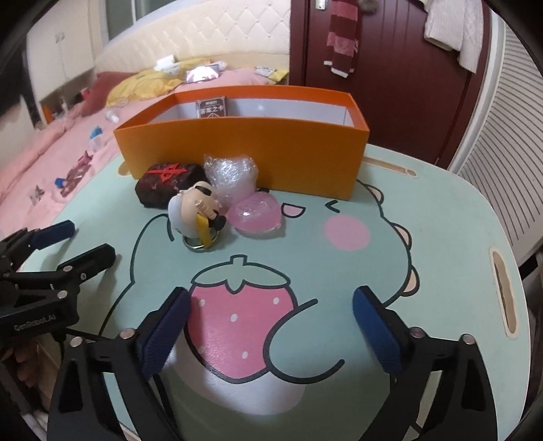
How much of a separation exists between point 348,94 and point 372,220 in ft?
0.506

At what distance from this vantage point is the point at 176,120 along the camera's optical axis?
14.0 centimetres

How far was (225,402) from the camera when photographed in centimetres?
7.7

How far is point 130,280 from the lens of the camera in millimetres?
122

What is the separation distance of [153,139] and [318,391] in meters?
0.225

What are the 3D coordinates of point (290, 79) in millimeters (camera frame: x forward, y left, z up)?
(733, -82, 654)

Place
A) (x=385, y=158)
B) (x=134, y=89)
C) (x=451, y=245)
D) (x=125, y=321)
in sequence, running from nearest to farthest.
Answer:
(x=125, y=321)
(x=451, y=245)
(x=385, y=158)
(x=134, y=89)

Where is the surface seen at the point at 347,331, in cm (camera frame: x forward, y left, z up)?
(10.3, -4.3, -5.7)

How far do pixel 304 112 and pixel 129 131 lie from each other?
0.201 meters

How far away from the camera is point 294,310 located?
113 millimetres

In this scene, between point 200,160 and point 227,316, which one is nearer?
point 227,316

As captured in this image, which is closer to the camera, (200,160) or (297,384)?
(297,384)

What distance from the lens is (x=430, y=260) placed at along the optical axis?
13.3cm

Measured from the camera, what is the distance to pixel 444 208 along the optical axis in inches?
6.89

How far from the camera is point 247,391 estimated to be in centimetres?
8.2

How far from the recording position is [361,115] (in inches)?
5.78

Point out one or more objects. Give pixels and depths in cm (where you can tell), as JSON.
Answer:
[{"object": "pink jelly-like blob", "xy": [255, 214], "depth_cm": 14.6}, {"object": "slatted panel", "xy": [502, 153]}, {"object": "small figurine keychain", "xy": [197, 214], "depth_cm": 12.5}, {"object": "mint table", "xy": [441, 221], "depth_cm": 16.3}, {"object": "orange box", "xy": [305, 152], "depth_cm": 14.5}, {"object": "dark red-marked block", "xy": [166, 183], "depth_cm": 15.2}]

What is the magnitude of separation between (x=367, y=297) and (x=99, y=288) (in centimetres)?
18.1
